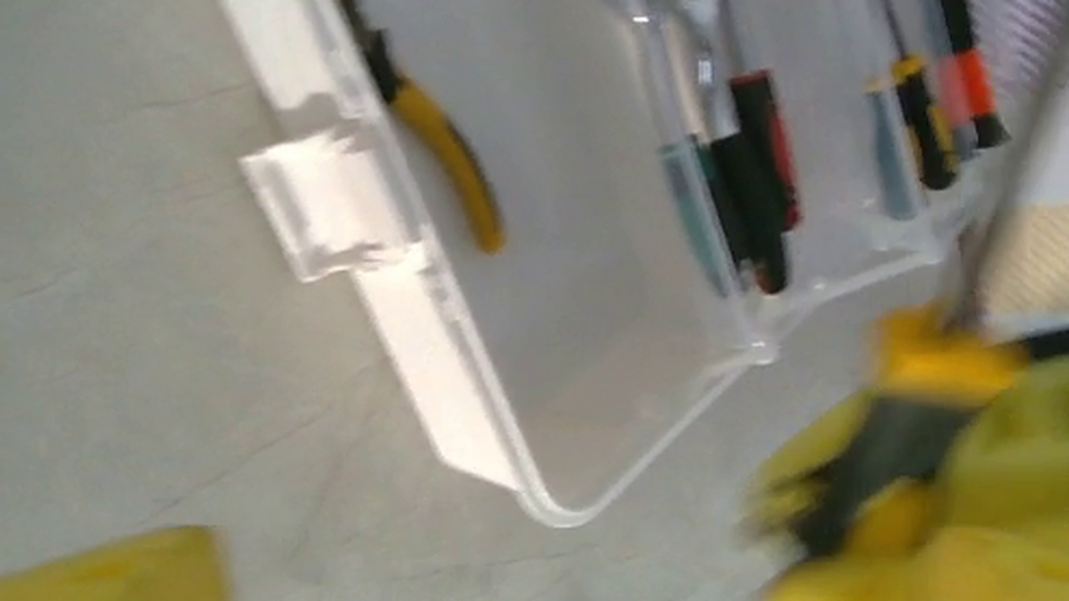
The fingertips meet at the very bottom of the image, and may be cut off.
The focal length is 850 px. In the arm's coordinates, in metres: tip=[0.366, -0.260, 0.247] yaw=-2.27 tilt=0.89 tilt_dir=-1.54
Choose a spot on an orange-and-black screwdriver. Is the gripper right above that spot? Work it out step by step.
Orange-and-black screwdriver: pixel (966, 61)
Spot straight below the gripper: (72, 423)
Error right in the image ≈ 0.325 m
Error up in the image ≈ 0.147 m
Image right, in the arm's axes = (cos(yaw), sin(yaw)) = (cos(-2.27), sin(-2.27)) = (-0.644, -0.765)
Image up, in the arm's axes = (-sin(yaw), cos(yaw)) = (0.765, -0.644)
Move = error right × image right + error up × image up = 0.325 × (-0.644, -0.765) + 0.147 × (0.765, -0.644) = (-0.097, -0.343) m
New position = tip + move = (0.366, -0.260) + (-0.097, -0.343) = (0.269, -0.603) m
Distance to move = √((-0.097)² + (-0.343)²) = 0.356 m
Lined up (within 0.02 m)? 0.356 ≥ 0.02, so no
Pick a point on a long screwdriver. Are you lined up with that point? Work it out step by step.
Long screwdriver: pixel (938, 165)
Spot straight below the gripper: (72, 423)
Error right in the image ≈ 0.294 m
Error up in the image ≈ 0.095 m
Image right, in the arm's axes = (cos(yaw), sin(yaw)) = (cos(-2.27), sin(-2.27)) = (-0.644, -0.765)
Image up, in the arm's axes = (-sin(yaw), cos(yaw)) = (0.765, -0.644)
Move = error right × image right + error up × image up = 0.294 × (-0.644, -0.765) + 0.095 × (0.765, -0.644) = (-0.117, -0.286) m
New position = tip + move = (0.366, -0.260) + (-0.117, -0.286) = (0.249, -0.546) m
Distance to move = √((-0.117)² + (-0.286)²) = 0.309 m
Lined up (within 0.02 m)? 0.309 ≥ 0.02, so no
